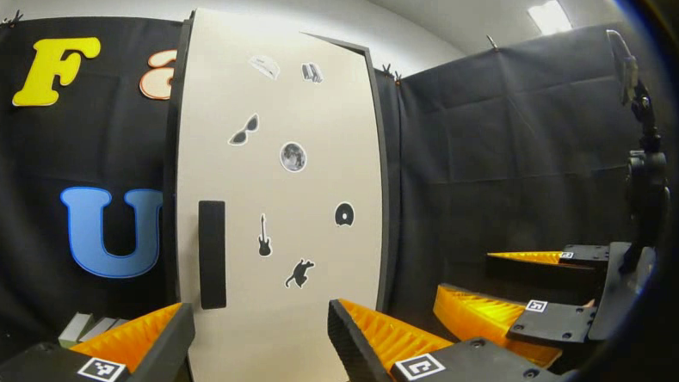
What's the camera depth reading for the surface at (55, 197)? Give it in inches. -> 19 inches.
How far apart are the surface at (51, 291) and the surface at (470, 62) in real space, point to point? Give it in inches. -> 79 inches.
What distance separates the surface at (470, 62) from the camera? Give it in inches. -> 45 inches.
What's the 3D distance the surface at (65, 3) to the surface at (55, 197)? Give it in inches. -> 38 inches.
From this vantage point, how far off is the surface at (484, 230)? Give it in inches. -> 44 inches.
